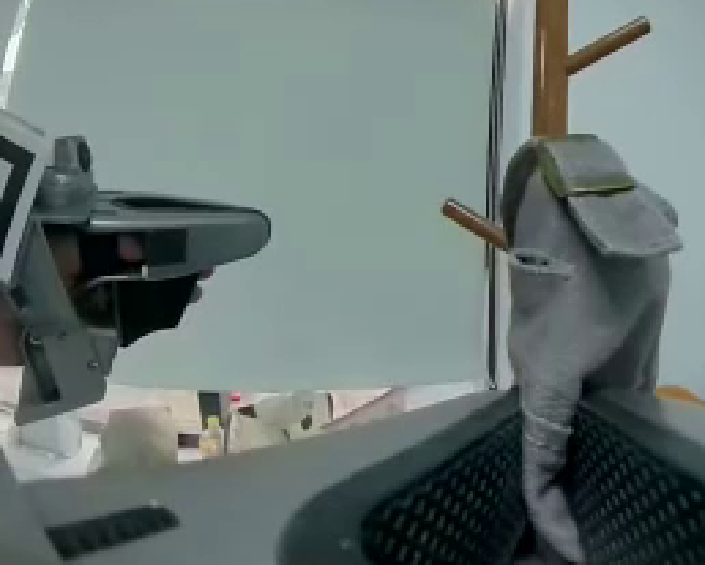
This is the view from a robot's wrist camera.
Input: i need the depth for the spot at x=367, y=372
(in feet)
Output: about 4.7 ft
Input: How far back from the lens is the spot at x=602, y=83? (in feet)
Output: about 3.1 ft
Input: Estimate how far from the lens the spot at x=531, y=203 is. (in feet)
Output: about 0.3 ft
Input: depth from camera for the spot at x=679, y=178
(in feet)
Output: about 3.2 ft
Input: How far does the spot at x=250, y=189 lie from the point of view of this shot? (in feet)
Output: about 4.6 ft
Input: how far away is the spot at x=348, y=151 from the camera in this shot
(in feet)
Output: about 4.4 ft
Input: distance camera the spot at x=342, y=102
(in feet)
Output: about 4.3 ft
